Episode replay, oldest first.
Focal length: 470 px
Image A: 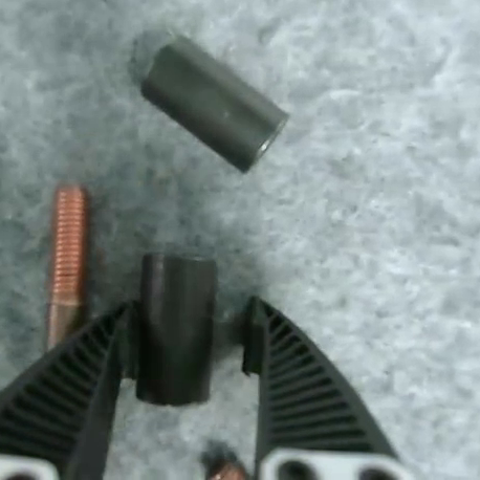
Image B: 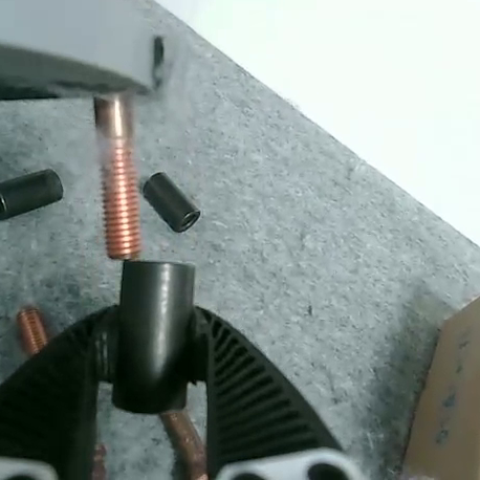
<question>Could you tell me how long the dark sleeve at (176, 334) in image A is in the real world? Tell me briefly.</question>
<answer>Estimated 3.4 centimetres.</answer>
